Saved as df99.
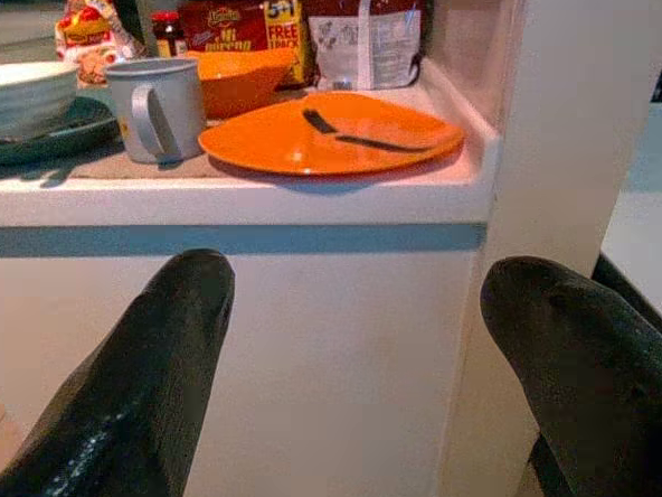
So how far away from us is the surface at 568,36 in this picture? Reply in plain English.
The surface at 568,36 sits 0.268m from the camera.

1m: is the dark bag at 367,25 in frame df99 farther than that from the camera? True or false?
False

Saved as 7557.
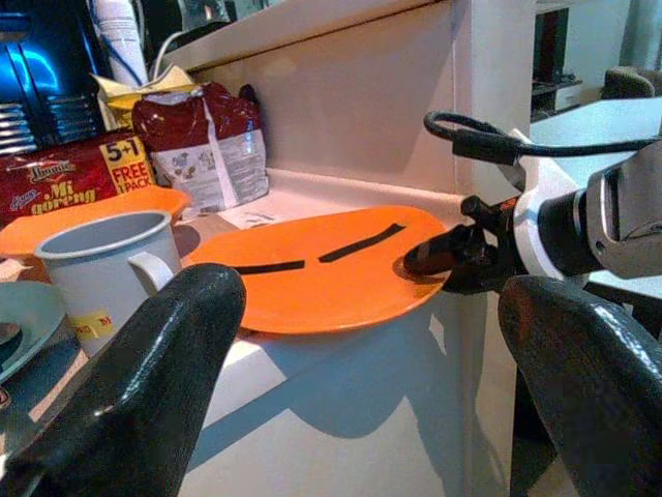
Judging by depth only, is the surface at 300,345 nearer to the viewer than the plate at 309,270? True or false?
True

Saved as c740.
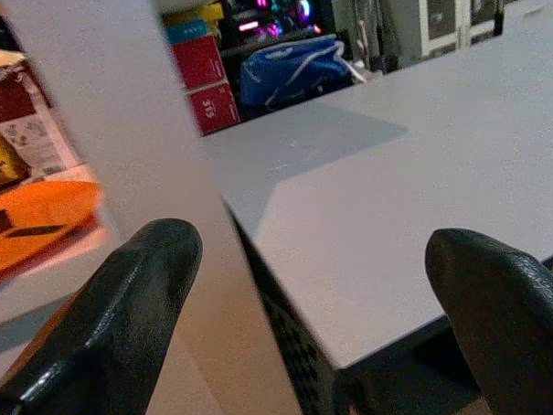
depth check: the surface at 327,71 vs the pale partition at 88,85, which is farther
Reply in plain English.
Between the pale partition at 88,85 and the surface at 327,71, the one that lies farther from the camera is the surface at 327,71.

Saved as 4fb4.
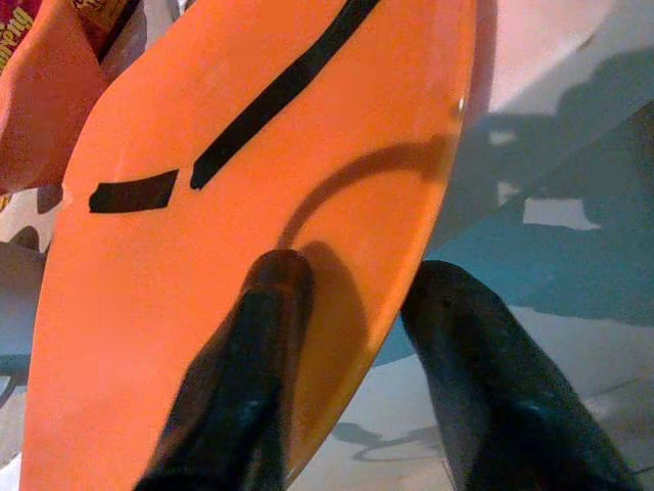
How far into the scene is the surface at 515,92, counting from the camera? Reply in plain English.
From where the picture was taken, the surface at 515,92 is about 0.086m away.

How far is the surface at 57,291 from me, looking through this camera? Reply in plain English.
The surface at 57,291 has a depth from the camera of 0.205m.

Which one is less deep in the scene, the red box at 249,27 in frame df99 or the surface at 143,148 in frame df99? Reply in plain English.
Depth-wise, of the red box at 249,27 in frame df99 and the surface at 143,148 in frame df99, the nearer is the surface at 143,148 in frame df99.

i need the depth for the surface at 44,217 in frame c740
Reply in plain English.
Measured from the camera, the surface at 44,217 in frame c740 is 0.379m away.

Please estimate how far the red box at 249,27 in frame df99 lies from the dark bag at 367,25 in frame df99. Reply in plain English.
Measured point to point, the red box at 249,27 in frame df99 and the dark bag at 367,25 in frame df99 are 0.160m apart.

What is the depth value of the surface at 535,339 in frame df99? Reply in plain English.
The picture puts the surface at 535,339 in frame df99 at a depth of 0.085m.

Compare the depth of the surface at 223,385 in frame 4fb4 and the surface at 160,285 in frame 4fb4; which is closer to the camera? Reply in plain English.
Of the surface at 223,385 in frame 4fb4 and the surface at 160,285 in frame 4fb4, the shallower in depth is the surface at 223,385 in frame 4fb4.

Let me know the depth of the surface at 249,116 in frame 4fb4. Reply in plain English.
The camera is separated from the surface at 249,116 in frame 4fb4 by 0.150m.

